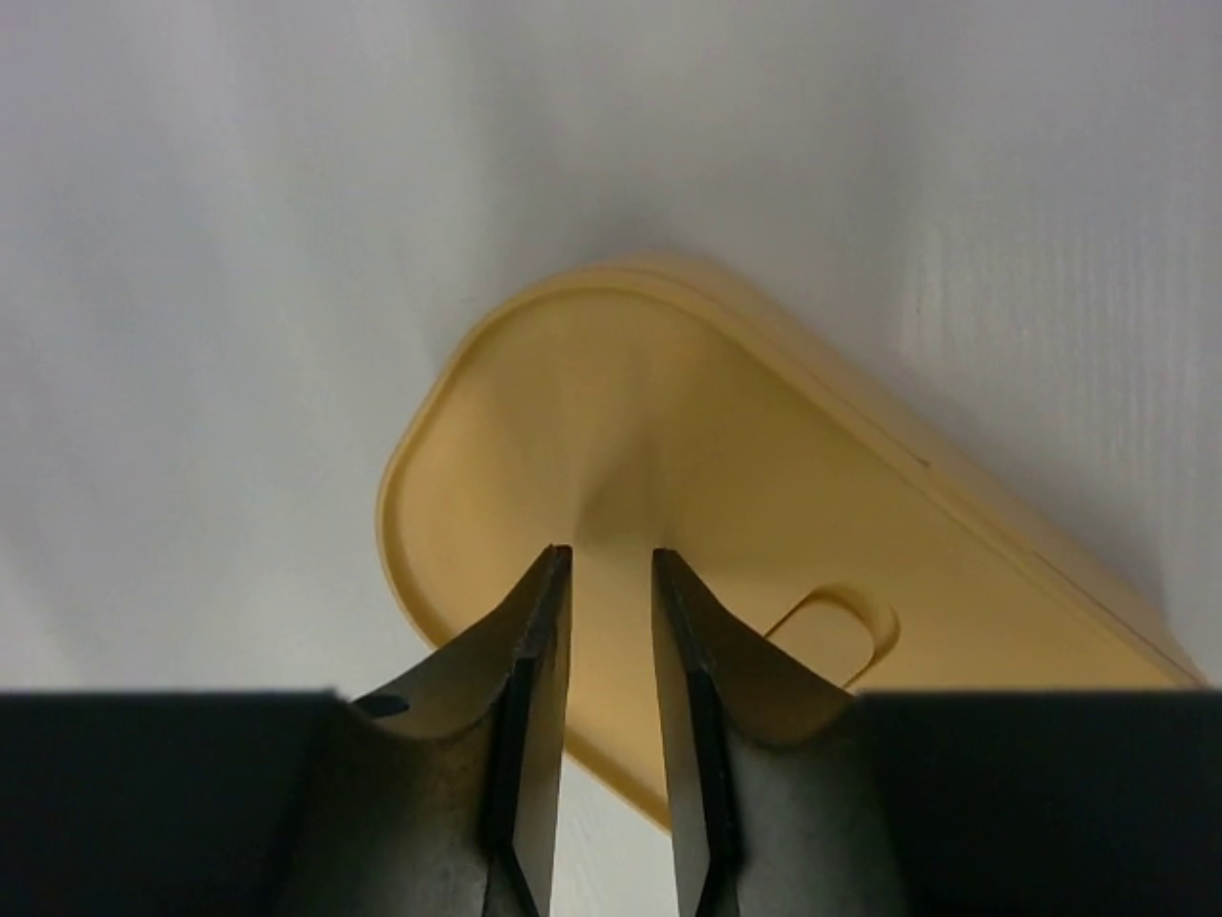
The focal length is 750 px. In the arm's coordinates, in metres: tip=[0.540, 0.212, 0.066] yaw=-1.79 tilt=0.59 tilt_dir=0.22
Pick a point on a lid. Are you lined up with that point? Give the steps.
Lid: at (638, 405)
Going straight down, the gripper lands at: (616, 554)
Offset right in the picture ≈ 0.005 m
Offset up in the picture ≈ 0.032 m
Picture right, in the arm's axes = (cos(yaw), sin(yaw)) = (cos(-1.79), sin(-1.79)) = (-0.217, -0.976)
Picture up, in the arm's axes = (-sin(yaw), cos(yaw)) = (0.976, -0.217)
Move = offset right × picture right + offset up × picture up = 0.005 × (-0.217, -0.976) + 0.032 × (0.976, -0.217) = (0.030, -0.012) m
Goal = tip + move = (0.540, 0.212) + (0.030, -0.012) = (0.570, 0.200) m
Distance to move = √(0.030² + (-0.012)²) = 0.032 m
Lined up (within 0.02 m)? 0.032 ≥ 0.02, so no
